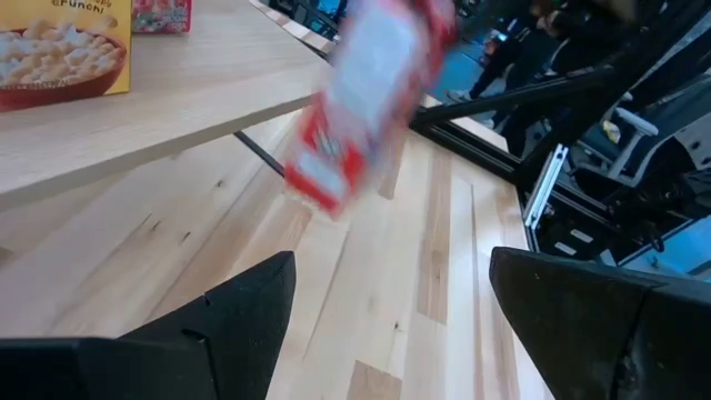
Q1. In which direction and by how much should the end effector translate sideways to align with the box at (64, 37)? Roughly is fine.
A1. 0.14 m to the left

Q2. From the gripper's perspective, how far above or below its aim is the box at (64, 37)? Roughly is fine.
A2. 0.07 m up

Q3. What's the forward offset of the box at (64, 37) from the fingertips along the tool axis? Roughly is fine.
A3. 0.08 m

